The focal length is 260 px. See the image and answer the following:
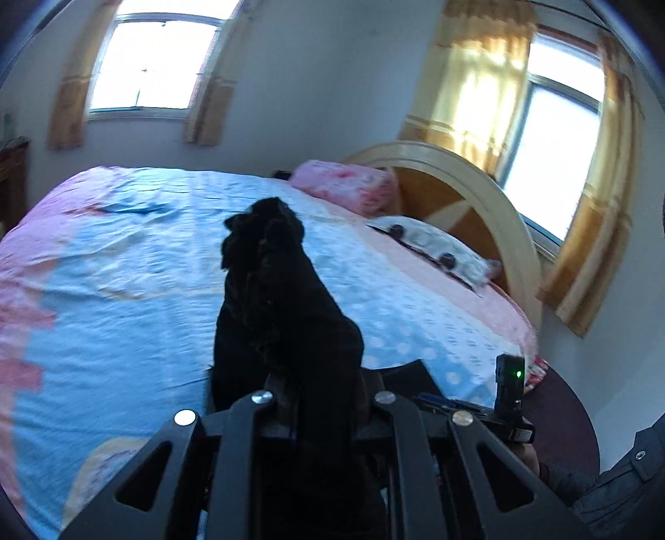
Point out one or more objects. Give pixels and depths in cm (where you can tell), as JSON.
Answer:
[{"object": "patterned pillow", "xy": [432, 245], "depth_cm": 101.7}, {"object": "pink pillow", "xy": [345, 187], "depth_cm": 132.5}, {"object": "black pants", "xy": [274, 299]}, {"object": "dark sleeve", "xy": [624, 490]}, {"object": "curved wooden headboard", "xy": [478, 200], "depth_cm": 113.2}, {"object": "bed", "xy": [125, 270], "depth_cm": 39.0}]

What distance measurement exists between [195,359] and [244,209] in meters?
0.682

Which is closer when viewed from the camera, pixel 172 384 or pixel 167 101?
pixel 172 384

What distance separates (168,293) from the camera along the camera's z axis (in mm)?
396

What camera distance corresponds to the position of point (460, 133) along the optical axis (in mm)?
1175

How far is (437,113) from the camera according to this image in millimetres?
1234

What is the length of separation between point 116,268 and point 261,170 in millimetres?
2115

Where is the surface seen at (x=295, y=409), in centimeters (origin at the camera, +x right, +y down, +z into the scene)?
(-1.0, 4.2, 7.7)

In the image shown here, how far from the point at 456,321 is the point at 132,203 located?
1033 mm

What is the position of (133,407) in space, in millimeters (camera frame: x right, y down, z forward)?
(-227, 147, 211)

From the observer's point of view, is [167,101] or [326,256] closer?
[326,256]

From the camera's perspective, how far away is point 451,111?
116.3 cm

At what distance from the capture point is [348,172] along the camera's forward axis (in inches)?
53.95

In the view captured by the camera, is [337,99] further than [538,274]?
Yes

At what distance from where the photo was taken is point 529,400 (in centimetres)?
19.9

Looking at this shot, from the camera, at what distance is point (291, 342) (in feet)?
0.322

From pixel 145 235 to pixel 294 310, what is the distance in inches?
23.90

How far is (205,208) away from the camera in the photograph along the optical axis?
2.515 ft
